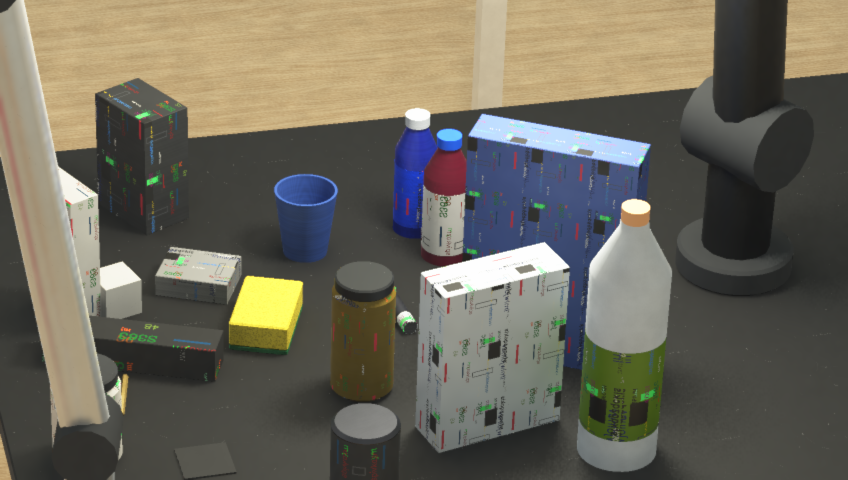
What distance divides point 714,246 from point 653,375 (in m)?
0.416

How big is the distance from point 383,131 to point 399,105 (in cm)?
147.2

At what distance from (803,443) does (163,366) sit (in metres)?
0.728

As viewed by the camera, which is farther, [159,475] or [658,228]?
[658,228]

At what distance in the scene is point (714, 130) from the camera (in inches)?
135.29

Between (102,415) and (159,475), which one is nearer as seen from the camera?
(102,415)

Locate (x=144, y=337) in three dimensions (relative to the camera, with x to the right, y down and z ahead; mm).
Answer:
(-318, 111, 3314)

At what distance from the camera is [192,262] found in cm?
348.2

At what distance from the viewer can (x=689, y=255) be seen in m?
3.521

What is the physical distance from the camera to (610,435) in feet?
10.393

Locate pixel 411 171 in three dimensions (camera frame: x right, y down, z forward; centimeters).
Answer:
(-1.5, -8.4, 355.2)

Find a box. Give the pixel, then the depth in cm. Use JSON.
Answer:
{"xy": [142, 155], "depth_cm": 353.1}

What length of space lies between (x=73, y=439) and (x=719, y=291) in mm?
924

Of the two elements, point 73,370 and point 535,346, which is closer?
point 73,370

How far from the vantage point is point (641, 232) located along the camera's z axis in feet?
10.065

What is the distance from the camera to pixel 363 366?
10.691 feet

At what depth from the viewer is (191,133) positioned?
204.20 inches

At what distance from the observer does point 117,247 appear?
356.0 centimetres

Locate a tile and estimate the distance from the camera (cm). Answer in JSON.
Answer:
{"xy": [205, 461], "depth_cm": 317.9}
